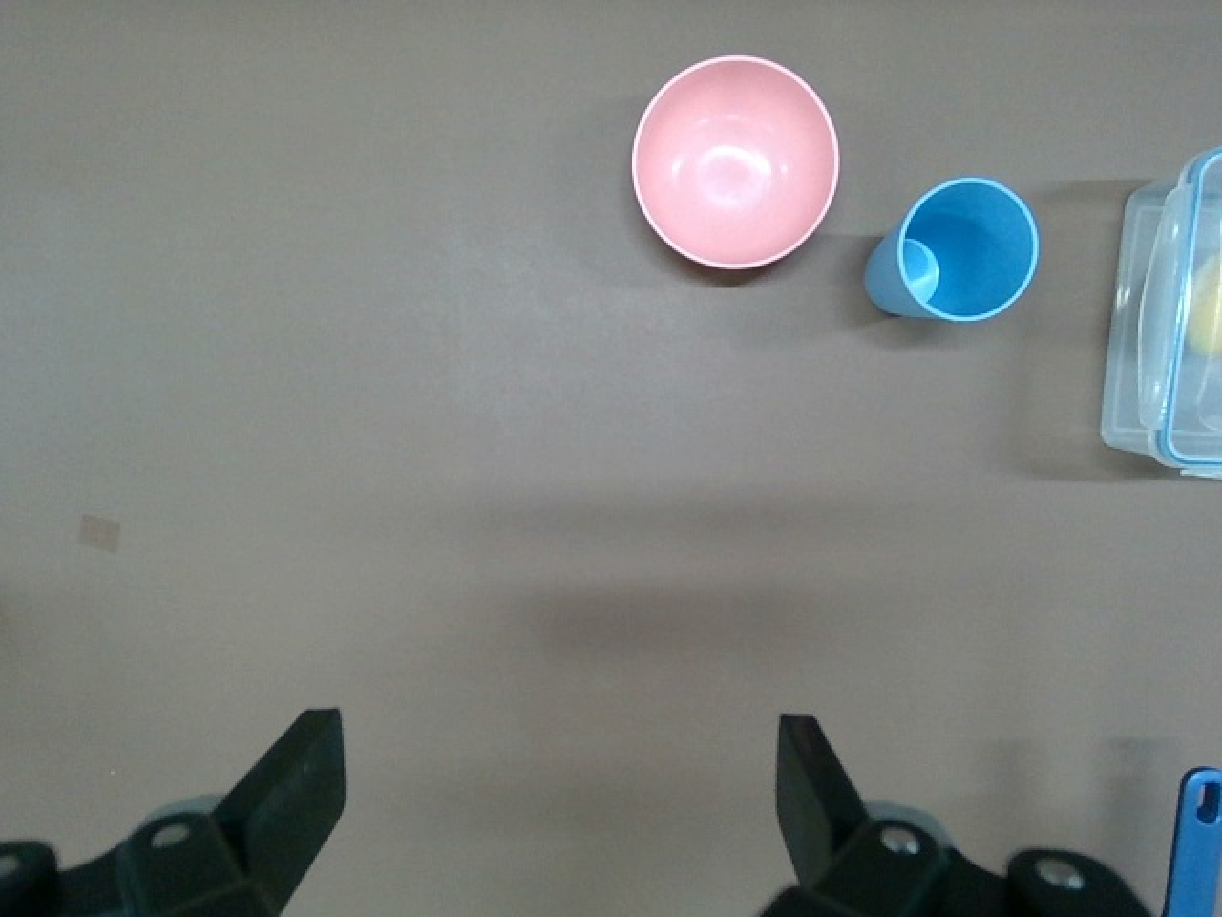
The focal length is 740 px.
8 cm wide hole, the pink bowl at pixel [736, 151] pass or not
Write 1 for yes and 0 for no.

0

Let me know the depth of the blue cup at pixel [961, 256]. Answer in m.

0.506 m

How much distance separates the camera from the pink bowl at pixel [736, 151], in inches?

20.4 in

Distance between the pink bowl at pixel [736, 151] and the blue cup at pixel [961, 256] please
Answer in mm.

172 mm

